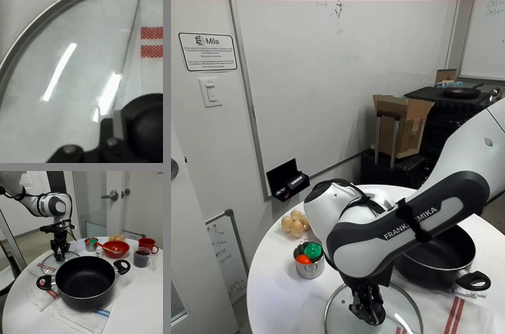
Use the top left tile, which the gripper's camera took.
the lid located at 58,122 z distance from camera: 8 in
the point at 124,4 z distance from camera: 9 in
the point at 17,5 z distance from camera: 9 in
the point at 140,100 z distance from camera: 6 in
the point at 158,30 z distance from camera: 8 in
